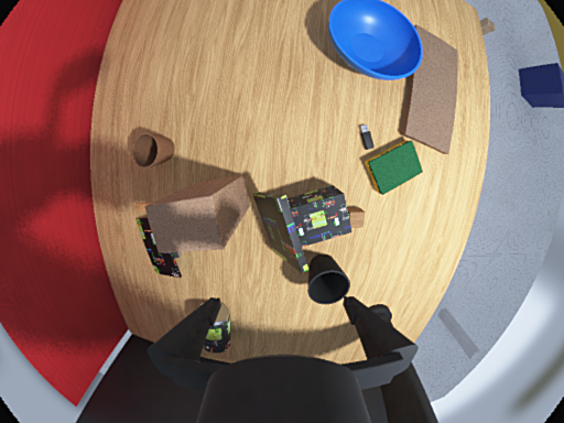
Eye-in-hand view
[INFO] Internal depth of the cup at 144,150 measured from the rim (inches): 2.4
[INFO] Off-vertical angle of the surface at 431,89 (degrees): 90
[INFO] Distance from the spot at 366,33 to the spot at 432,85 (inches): 6.0
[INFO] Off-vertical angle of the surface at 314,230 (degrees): 90
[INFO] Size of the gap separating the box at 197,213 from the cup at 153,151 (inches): 2.6
